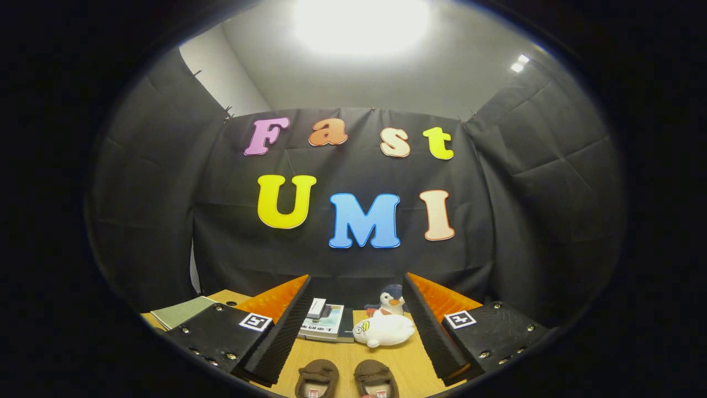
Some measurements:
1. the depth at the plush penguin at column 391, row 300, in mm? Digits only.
493
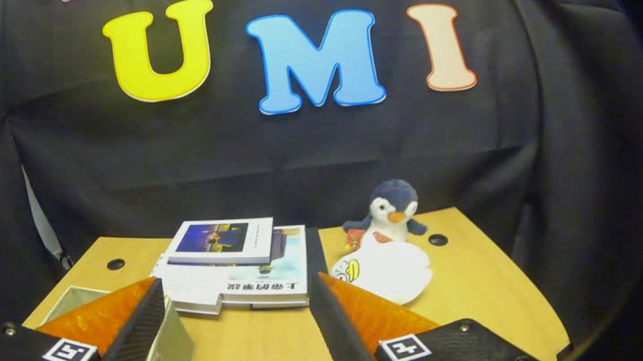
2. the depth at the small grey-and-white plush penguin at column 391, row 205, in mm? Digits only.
550
